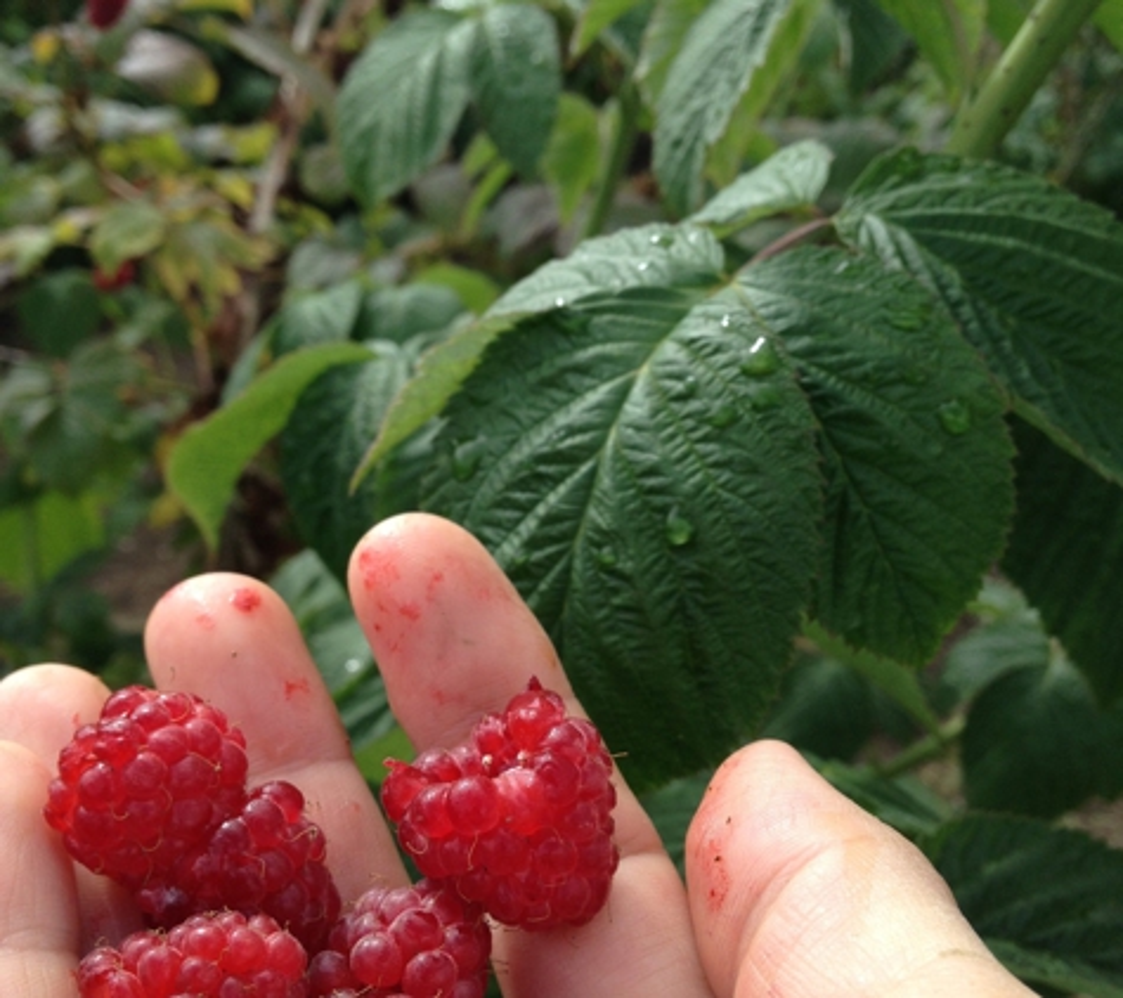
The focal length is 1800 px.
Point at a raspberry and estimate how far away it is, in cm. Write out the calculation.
Location: (514, 814)
Endpoints: (422, 753), (608, 880)
Apparent span = sqrt((608 - 422)**2 + (880 - 753)**2) = 225 px
Actual span ~ 2.0 cm
Depth = focal length * actual span / apparent span = 1800 * 2.0 / 225 = 16.0 cm
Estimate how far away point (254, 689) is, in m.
0.177
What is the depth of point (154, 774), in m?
0.162
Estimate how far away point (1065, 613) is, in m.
0.171
